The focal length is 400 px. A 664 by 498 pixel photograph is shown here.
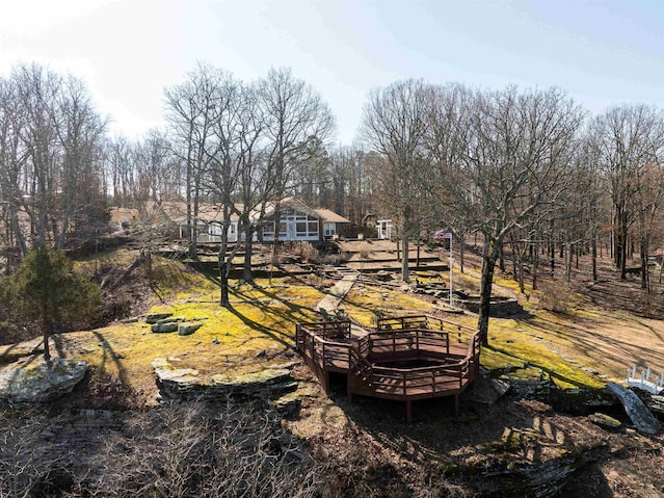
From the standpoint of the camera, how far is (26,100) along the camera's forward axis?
2251cm

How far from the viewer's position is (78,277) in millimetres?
14238

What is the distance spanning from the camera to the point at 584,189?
21498 millimetres

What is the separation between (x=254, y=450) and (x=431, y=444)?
447 cm

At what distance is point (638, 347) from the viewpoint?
17.0 meters

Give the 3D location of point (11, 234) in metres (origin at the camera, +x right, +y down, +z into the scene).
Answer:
(-24.81, -1.13, 31.28)

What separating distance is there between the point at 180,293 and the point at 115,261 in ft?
22.1

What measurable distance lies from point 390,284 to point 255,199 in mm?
10217

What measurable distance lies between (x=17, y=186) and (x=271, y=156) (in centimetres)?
1430

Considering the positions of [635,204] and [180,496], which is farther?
[635,204]

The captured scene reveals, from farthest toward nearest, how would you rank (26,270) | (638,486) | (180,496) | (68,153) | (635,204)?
(635,204), (68,153), (26,270), (638,486), (180,496)

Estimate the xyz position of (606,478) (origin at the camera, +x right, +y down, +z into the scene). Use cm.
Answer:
(681, 570, 999)

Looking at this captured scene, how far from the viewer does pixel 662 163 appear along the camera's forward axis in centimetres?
2964

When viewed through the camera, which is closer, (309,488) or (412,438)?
(309,488)

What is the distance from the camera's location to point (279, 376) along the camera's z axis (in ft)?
40.5

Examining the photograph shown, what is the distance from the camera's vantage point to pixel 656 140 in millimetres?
30561

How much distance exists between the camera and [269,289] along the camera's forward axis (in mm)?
23990

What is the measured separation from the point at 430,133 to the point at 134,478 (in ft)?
58.4

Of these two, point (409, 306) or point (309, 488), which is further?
point (409, 306)

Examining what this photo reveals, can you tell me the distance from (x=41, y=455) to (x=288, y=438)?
249 inches

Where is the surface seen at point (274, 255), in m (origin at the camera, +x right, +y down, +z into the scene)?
(-4.28, 0.46, 30.21)

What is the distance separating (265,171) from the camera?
21770 mm

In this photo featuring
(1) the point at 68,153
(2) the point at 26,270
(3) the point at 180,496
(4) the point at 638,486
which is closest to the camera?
(3) the point at 180,496
